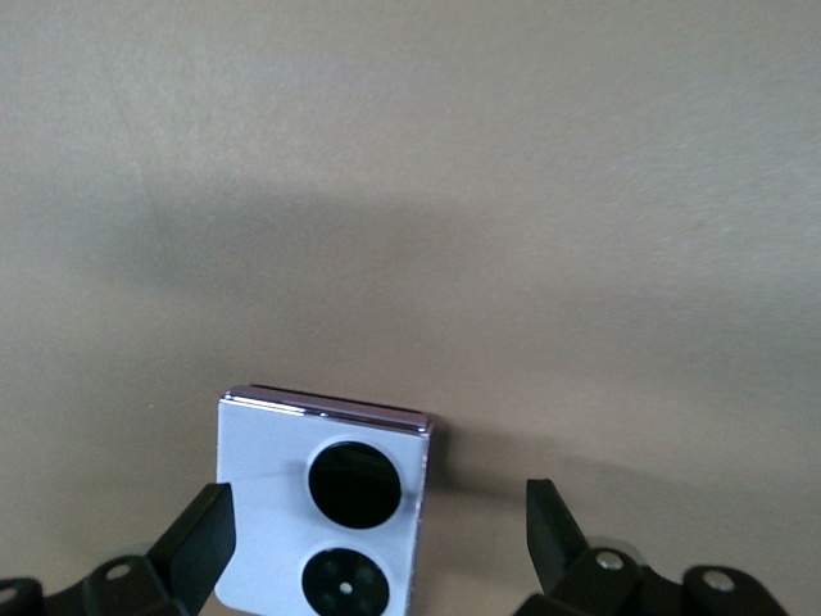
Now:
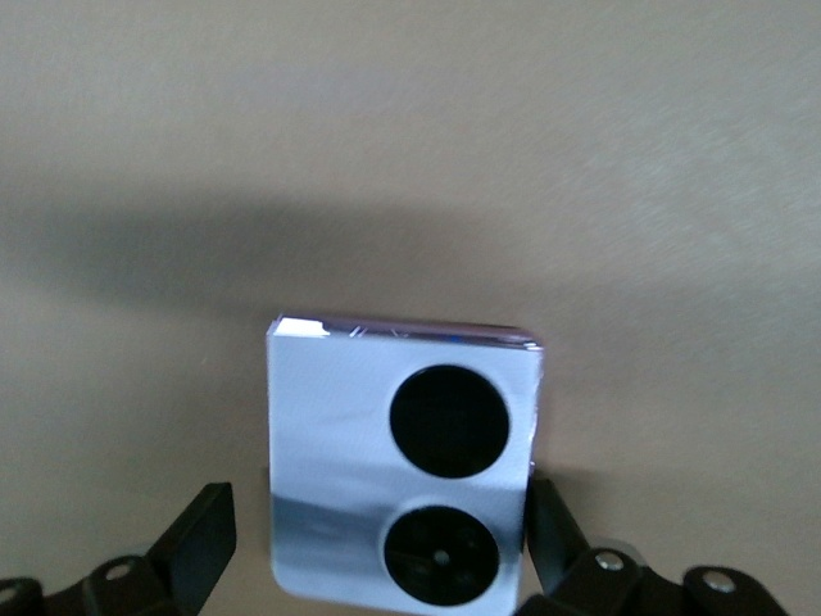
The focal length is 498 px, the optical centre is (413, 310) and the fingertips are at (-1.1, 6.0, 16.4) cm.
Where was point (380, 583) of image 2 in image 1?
[298, 604]
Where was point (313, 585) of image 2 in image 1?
[246, 601]
